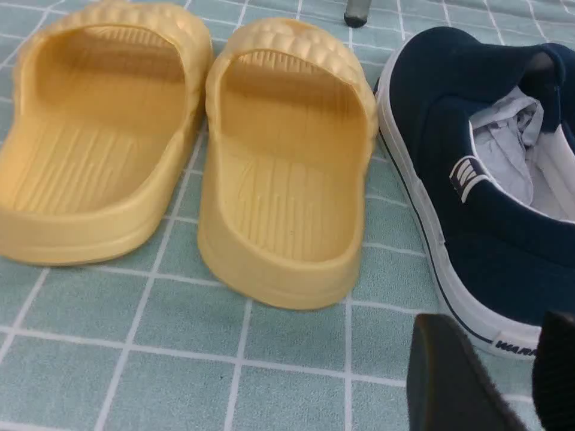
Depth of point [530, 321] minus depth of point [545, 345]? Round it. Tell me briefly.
Around 16 centimetres deeper.
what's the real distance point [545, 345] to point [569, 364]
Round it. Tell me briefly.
~1 centimetre
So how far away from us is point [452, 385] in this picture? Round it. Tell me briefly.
Estimated at 9 centimetres.
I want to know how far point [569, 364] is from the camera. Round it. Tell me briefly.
About 10 centimetres.
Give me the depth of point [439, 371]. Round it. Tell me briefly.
Looks like 9 centimetres.
